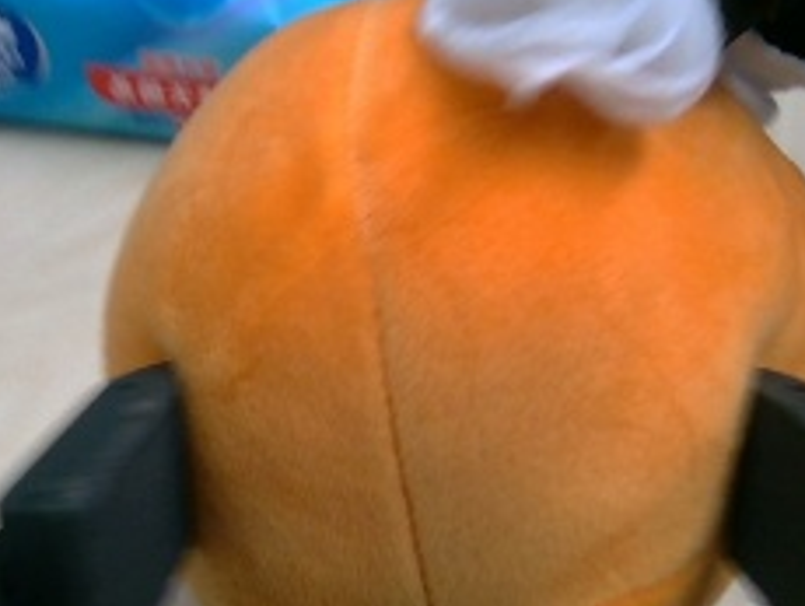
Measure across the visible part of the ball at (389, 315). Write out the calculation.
Real size ≈ 7.4 cm
Edges: (158, 176), (719, 514)
Apparent size = sqrt((719 - 158)^2 + (514 - 176)^2) = 655 px
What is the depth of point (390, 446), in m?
0.074
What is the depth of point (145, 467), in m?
0.072
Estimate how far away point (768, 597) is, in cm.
8.4
